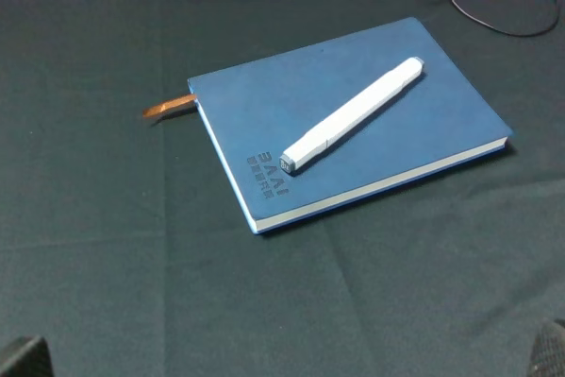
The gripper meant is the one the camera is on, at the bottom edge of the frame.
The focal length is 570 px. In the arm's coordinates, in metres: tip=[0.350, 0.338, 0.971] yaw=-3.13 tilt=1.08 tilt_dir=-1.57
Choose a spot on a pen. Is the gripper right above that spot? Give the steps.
Pen: pixel (353, 115)
Spot straight below the gripper: below the picture
Error right in the picture ≈ 0.065 m
Error up in the picture ≈ 0.275 m
Picture right, in the arm's axes = (cos(yaw), sin(yaw)) = (cos(-3.13), sin(-3.13)) = (-1.000, -0.012)
Picture up, in the arm's axes = (-sin(yaw), cos(yaw)) = (0.012, -1.000)
Move = error right * picture right + error up * picture up = 0.065 * (-1.000, -0.012) + 0.275 * (0.012, -1.000) = (-0.062, -0.276) m
Target = tip + move = (0.350, 0.338) + (-0.062, -0.276) = (0.288, 0.062) m
Distance to move = sqrt((-0.062)^2 + (-0.276)^2) = 0.283 m
Lined up (within 0.02 m)? 0.283 >= 0.02, so no
